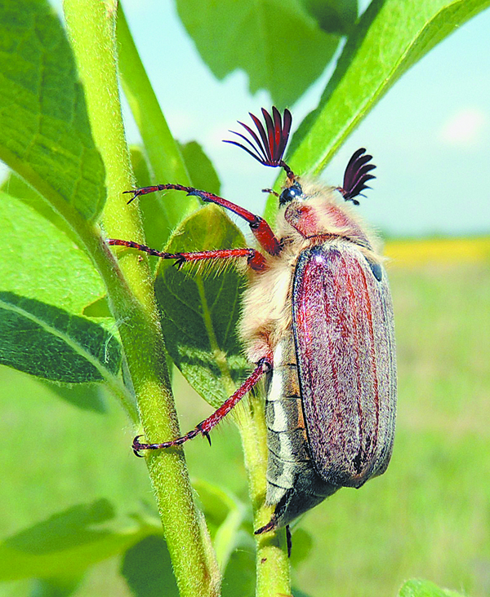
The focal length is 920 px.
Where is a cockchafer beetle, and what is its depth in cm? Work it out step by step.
Pixel: (308, 329)
Opposite edges: (285, 111), (327, 496)
Size in pixels = √((327 - 285)² + (496 - 111)²) = 387 px
True size ≈ 3.1 cm
Depth = focal length × true size / size in pixels = 920 × 3.1 / 387 = 7.4 cm
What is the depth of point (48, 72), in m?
0.050
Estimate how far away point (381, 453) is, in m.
0.073
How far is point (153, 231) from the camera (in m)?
0.074
